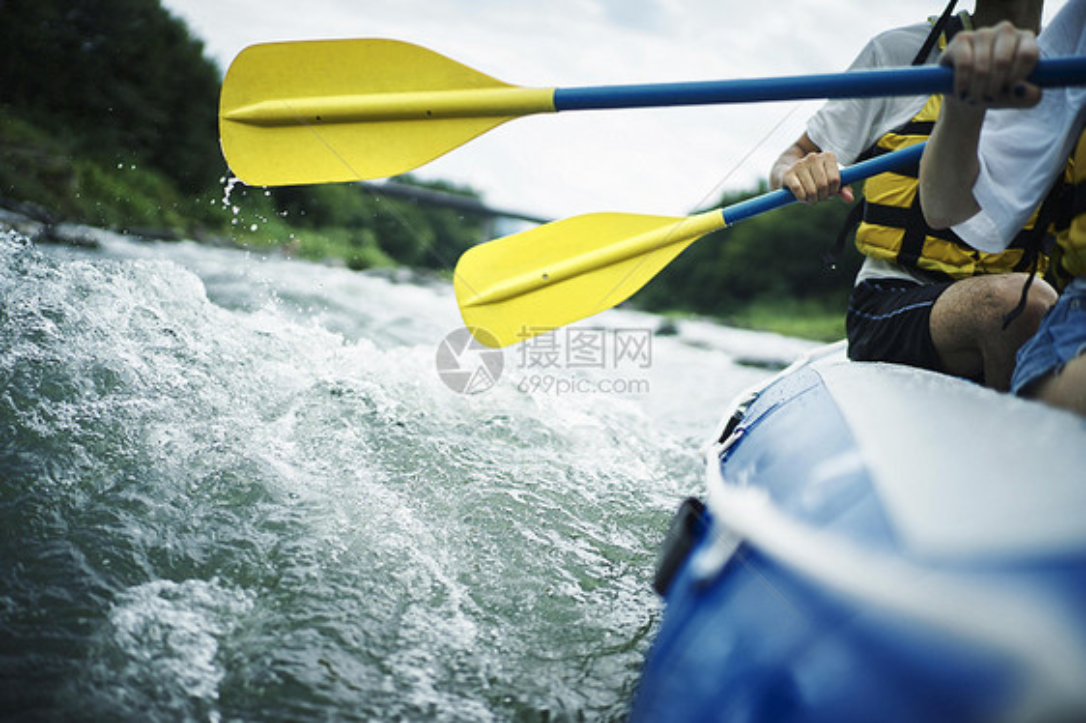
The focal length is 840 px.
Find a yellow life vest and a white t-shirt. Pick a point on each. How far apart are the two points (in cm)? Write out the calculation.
Yellow life vest: pixel (909, 223), depth ≈ 138.8 cm
White t-shirt: pixel (874, 120), depth ≈ 151.1 cm
Gap across the image ≈ 20.5 cm
Depth gap = 151.1 - 138.8 = 12.3 cm
Straight-line distance = sqrt(gap across the image^2 + depth gap^2) = sqrt(20.5^2 + 12.3^2) = 23.9 cm
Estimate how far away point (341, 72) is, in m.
1.49
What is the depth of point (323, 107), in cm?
148.2
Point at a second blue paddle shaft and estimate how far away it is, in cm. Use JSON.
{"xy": [845, 180], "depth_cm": 143.4}
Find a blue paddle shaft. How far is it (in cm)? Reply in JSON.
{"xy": [799, 87], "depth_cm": 119.2}
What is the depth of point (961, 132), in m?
1.05
